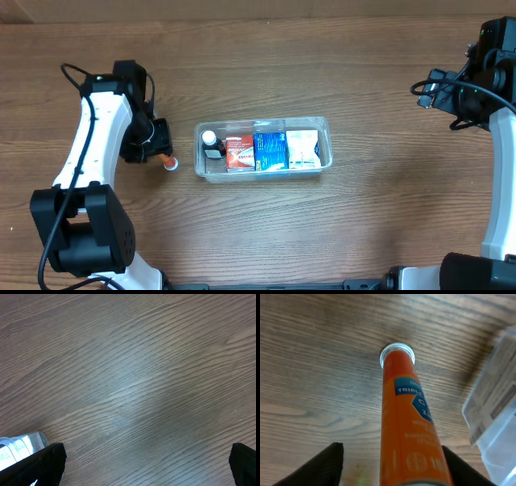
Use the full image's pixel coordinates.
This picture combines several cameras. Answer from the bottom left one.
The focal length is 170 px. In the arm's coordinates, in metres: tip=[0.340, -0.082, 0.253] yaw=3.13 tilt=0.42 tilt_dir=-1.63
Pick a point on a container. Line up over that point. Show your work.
Container: pixel (13, 449)
Where the gripper would land: (142, 404)
Error right in the picture: about -0.235 m
Error up in the picture: about -0.078 m
Picture right, in the arm's axes = (cos(yaw), sin(yaw)) = (cos(3.13), sin(3.13)) = (-1.000, 0.012)
Picture up, in the arm's axes = (-sin(yaw), cos(yaw)) = (-0.012, -1.000)
Move = error right * picture right + error up * picture up = -0.235 * (-1.000, 0.012) + (-0.078) * (-0.012, -1.000) = (0.236, 0.075) m
New position = tip + move = (0.340, -0.082) + (0.236, 0.075) = (0.576, -0.007) m
Length of the move = sqrt(0.236^2 + 0.075^2) = 0.248 m
Already lined up (within 0.02 m)? 0.248 >= 0.02, so no
